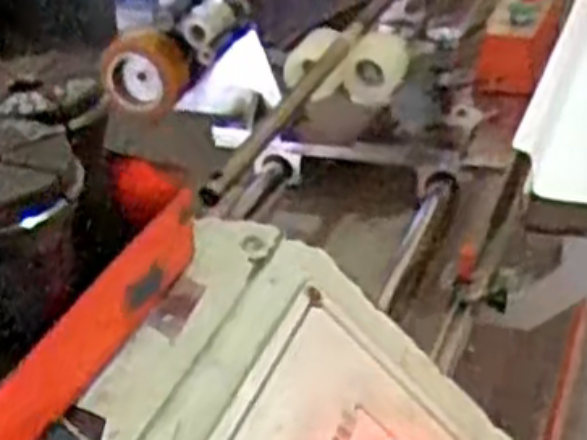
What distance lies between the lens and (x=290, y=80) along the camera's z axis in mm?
1508

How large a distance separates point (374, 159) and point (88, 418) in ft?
3.812

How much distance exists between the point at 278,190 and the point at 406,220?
20.4cm

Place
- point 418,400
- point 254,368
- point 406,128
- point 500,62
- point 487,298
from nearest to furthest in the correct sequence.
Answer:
point 254,368
point 418,400
point 487,298
point 406,128
point 500,62

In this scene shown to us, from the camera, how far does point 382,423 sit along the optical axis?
0.531m

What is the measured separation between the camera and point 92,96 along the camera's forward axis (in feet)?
1.586

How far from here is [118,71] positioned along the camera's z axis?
1.629m

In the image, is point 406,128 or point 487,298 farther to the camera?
point 406,128

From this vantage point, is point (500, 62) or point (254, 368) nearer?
point (254, 368)

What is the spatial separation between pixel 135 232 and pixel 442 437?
0.626ft

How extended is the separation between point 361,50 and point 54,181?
1083mm

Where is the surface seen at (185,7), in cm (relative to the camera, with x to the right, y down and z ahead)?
(-16.2, -31.8, 161.5)

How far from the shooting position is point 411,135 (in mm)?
1630

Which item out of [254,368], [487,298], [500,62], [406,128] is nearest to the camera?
[254,368]

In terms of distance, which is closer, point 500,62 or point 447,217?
point 447,217

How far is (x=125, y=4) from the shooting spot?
5.045 feet

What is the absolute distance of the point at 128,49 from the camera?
5.202 feet

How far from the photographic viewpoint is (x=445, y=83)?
5.261 feet

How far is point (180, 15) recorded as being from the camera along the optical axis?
1.623 meters

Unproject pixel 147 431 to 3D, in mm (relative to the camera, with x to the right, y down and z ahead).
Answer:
(-59, 86, 438)

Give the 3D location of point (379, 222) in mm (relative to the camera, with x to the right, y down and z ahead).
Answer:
(133, 4, 1697)

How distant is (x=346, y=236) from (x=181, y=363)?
4.152ft
